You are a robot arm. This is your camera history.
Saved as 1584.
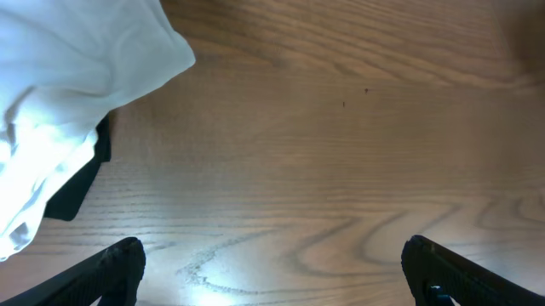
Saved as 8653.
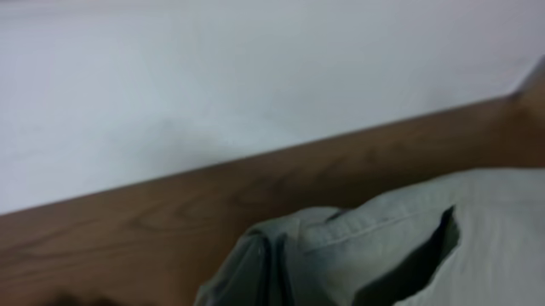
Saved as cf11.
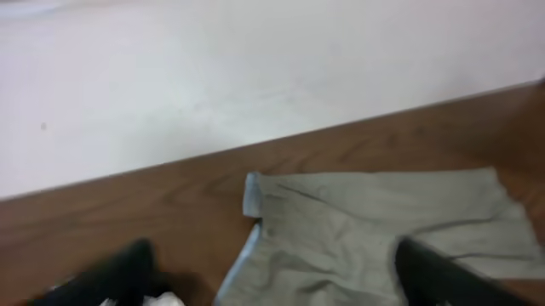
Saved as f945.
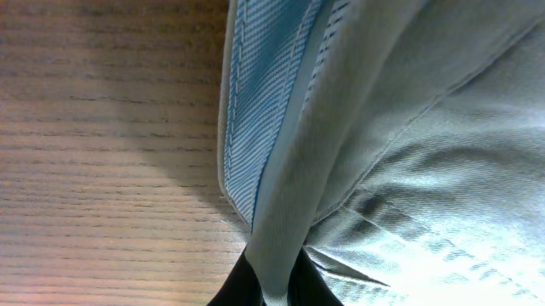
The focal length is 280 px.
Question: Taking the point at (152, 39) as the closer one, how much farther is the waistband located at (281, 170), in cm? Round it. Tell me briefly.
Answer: By about 2 cm.

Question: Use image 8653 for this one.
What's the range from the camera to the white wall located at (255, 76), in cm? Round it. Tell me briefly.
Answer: The depth is 51 cm.

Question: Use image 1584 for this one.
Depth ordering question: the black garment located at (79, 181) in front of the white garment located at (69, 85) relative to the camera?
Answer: no

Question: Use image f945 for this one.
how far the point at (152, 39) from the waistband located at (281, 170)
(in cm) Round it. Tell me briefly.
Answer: Approximately 4 cm.

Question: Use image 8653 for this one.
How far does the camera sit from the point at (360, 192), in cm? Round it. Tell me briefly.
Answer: Roughly 60 cm.

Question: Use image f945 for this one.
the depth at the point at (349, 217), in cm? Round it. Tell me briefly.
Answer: 9 cm.

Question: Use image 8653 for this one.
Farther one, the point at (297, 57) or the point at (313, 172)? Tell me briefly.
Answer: The point at (313, 172).

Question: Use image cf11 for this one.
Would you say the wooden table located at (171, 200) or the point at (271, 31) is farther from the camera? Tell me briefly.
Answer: The more distant is the wooden table located at (171, 200).

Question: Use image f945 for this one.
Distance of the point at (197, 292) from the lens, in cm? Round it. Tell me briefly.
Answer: It's 12 cm away.

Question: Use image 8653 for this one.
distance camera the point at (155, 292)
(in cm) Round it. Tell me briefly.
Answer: Depth: 45 cm.

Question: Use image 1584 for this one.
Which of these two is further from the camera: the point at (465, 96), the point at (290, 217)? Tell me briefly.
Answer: The point at (465, 96), I'd say.

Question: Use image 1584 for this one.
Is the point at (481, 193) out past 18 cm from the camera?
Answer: yes

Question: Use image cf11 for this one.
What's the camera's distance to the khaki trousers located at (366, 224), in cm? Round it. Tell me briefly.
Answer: 55 cm from the camera.

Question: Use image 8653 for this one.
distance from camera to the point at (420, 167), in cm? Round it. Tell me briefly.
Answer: It's roughly 65 cm from the lens.

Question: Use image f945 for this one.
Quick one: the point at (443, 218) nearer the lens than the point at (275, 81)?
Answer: no

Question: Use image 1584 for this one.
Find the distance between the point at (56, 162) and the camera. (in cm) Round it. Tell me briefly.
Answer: Maybe 14 cm.

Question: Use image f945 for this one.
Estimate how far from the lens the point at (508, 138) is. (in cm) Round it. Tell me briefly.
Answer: Maybe 7 cm.

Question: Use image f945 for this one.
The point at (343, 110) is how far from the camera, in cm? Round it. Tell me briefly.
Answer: I'd estimate 7 cm.

